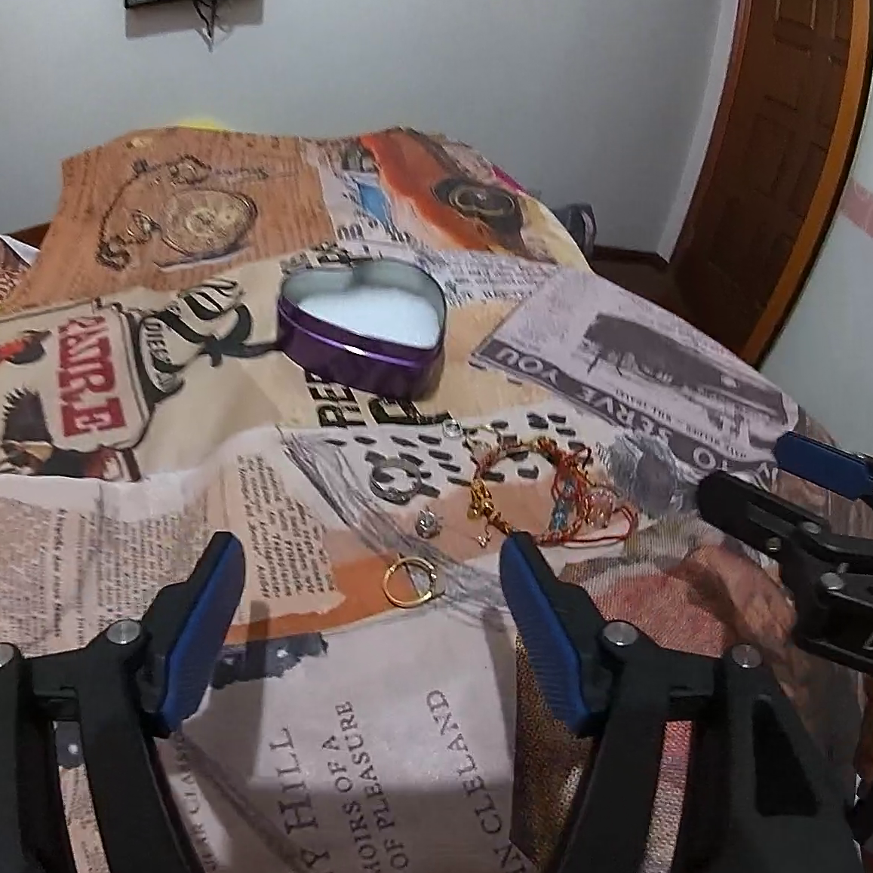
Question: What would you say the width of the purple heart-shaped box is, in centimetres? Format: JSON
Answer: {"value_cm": 9.3}

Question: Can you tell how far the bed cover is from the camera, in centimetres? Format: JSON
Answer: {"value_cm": 18.7}

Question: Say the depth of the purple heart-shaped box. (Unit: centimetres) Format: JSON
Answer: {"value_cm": 23.6}

